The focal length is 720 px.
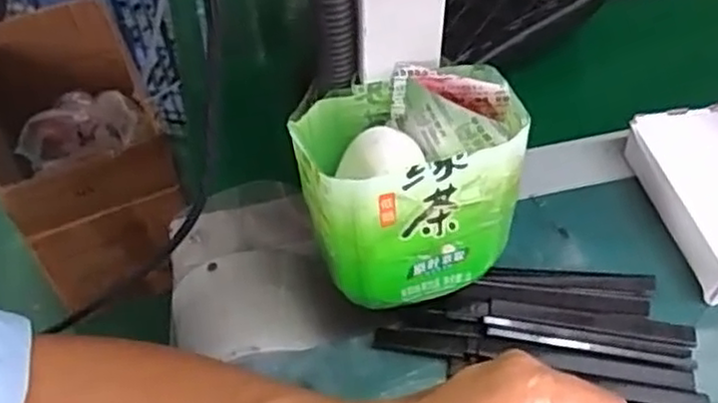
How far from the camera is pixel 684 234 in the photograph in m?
0.45

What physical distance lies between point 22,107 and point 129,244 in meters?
0.43

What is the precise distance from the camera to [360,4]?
334 millimetres

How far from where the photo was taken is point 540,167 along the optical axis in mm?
486

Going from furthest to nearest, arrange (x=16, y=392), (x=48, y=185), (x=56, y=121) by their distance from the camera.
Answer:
(x=56, y=121) > (x=48, y=185) > (x=16, y=392)

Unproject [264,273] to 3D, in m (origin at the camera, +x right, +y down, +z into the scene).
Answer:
(-0.058, 0.044, 0.440)

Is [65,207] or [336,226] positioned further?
[65,207]

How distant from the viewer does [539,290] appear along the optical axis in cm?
42.2

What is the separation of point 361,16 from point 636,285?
232mm

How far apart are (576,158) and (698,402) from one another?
0.19m

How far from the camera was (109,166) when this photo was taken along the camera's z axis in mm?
1007

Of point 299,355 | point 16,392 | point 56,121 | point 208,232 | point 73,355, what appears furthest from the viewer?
point 56,121

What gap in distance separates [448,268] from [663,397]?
5.15 inches

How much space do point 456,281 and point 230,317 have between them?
138 mm

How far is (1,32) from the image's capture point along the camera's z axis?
1.25m

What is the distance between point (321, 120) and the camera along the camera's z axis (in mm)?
373

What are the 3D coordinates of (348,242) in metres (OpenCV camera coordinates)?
(-0.005, 0.020, 0.341)

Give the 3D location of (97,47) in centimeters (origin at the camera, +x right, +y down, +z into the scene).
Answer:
(-45.7, -26.9, 125.0)

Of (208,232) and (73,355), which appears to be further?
(208,232)

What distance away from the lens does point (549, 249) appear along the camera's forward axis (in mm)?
453

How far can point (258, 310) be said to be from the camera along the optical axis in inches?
16.63

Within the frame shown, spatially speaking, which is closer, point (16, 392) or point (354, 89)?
point (16, 392)

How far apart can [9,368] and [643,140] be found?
39.6 cm
